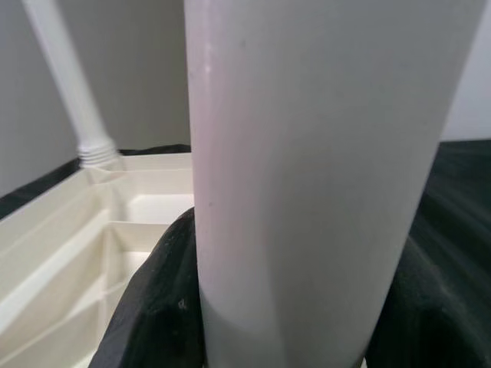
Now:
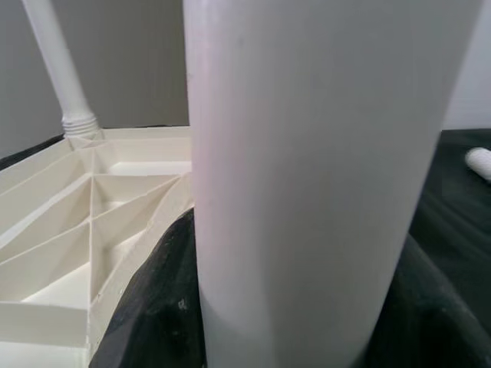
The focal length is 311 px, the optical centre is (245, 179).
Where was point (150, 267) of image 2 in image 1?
on the gripper
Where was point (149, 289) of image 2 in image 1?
on the gripper
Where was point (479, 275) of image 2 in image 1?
out of view
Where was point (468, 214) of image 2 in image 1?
out of view
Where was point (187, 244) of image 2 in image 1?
on the gripper
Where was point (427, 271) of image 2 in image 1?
on the gripper
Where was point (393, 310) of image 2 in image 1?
on the gripper
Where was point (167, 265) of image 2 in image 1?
on the gripper
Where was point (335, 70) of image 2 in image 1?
out of view
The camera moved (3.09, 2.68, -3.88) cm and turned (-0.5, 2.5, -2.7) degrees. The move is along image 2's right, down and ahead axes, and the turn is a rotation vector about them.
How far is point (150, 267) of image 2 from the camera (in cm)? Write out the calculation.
Match in image 1: it moves with the camera, so can't triangulate
Estimated depth ≈ 6.4 cm
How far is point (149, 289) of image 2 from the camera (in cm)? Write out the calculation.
Match in image 1: it moves with the camera, so can't triangulate
Estimated depth ≈ 5.8 cm
